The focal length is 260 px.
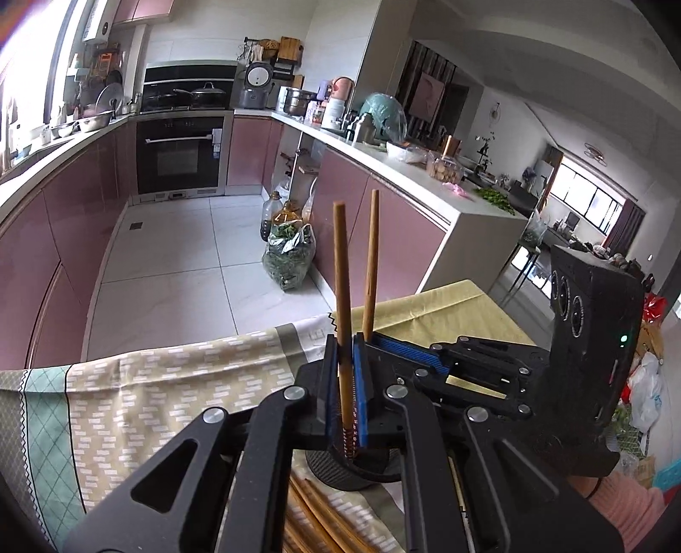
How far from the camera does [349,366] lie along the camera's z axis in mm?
116

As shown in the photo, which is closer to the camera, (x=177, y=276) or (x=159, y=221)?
(x=177, y=276)

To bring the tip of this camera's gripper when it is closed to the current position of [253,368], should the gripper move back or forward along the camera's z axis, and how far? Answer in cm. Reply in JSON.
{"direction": "forward", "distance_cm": 12.7}

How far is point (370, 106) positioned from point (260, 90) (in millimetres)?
1218

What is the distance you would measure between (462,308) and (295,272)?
1.055 metres

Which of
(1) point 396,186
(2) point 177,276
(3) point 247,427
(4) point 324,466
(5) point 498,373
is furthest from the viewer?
(2) point 177,276

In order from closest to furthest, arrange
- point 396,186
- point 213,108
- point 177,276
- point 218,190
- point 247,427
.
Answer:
point 247,427
point 396,186
point 177,276
point 213,108
point 218,190

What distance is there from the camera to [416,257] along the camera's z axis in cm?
80.9

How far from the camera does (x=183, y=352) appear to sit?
0.233 m

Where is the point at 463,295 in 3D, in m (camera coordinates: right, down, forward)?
(0.234, 0.039, 0.475)

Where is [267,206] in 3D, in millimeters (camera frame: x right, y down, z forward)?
(-502, -446, 1633)

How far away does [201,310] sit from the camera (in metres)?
1.162

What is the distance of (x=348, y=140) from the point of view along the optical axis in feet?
3.759

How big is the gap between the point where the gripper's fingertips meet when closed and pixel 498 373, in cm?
10.2

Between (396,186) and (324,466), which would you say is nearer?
(324,466)

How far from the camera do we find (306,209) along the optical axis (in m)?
1.687

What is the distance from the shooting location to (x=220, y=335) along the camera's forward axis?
43.02 inches

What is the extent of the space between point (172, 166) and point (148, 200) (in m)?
0.376

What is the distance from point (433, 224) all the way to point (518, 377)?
0.660m

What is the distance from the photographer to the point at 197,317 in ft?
3.694

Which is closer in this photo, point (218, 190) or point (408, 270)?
point (408, 270)

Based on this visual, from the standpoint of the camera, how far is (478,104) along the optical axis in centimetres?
342.2

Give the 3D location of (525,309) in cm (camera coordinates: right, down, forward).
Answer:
(206.7, 39.9, 245.5)

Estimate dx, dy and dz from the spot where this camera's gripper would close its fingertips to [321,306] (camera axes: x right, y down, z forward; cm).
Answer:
(-11.9, 13.5, 127.9)

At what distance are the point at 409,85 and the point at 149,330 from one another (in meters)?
3.724

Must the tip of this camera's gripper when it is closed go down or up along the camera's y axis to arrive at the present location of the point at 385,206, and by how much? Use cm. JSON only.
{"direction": "up", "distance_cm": 27.7}

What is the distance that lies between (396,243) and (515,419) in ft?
2.686
